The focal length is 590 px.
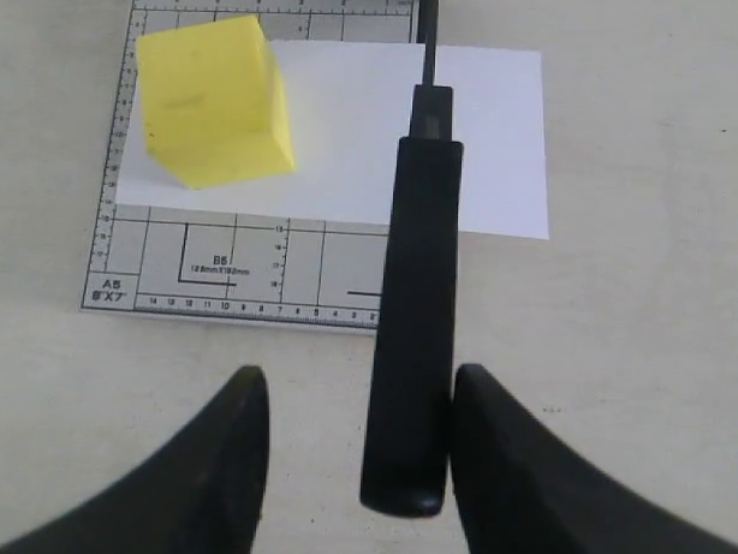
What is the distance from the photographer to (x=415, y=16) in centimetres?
33.5

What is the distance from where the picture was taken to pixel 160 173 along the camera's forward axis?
0.338m

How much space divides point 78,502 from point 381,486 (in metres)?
0.308

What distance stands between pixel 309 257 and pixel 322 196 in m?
0.035

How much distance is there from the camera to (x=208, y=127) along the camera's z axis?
27.5cm

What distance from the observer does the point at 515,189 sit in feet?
1.070

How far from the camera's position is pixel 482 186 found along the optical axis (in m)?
0.324

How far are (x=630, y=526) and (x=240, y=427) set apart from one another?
0.056 metres

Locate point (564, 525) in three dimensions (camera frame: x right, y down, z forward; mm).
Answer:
(21, 27, 67)

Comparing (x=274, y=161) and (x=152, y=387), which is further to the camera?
(x=152, y=387)

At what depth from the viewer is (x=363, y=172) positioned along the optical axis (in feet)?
1.070

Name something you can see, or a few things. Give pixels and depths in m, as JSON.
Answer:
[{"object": "white paper", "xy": [484, 142], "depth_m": 0.336}, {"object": "yellow cube", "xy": [214, 100], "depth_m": 0.276}]

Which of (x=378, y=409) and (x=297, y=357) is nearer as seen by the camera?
(x=378, y=409)

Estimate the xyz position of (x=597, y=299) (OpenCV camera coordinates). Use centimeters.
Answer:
(13.0, 1.3, 34.0)

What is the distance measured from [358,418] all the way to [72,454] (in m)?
0.172

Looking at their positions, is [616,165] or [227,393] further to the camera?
[616,165]

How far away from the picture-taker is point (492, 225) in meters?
0.316

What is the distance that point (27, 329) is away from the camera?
373mm
